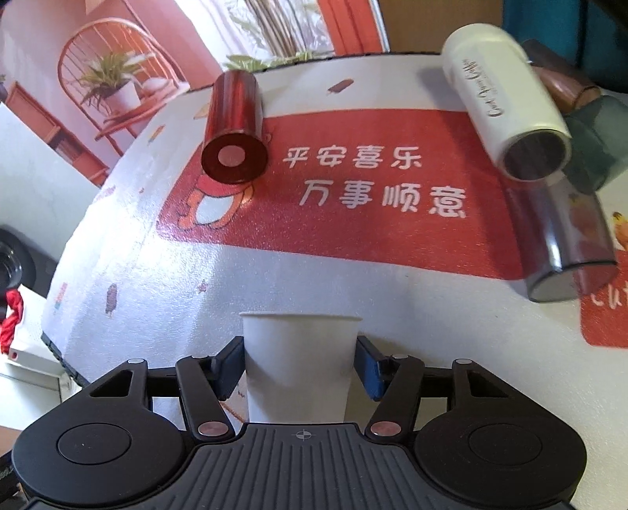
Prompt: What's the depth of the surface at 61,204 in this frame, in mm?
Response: 1266 mm

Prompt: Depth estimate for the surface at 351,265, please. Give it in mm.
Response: 199 mm

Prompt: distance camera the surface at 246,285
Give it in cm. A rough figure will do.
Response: 22 cm

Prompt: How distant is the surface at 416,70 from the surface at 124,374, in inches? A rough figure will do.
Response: 16 in

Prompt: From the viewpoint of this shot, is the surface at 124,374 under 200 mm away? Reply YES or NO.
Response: YES

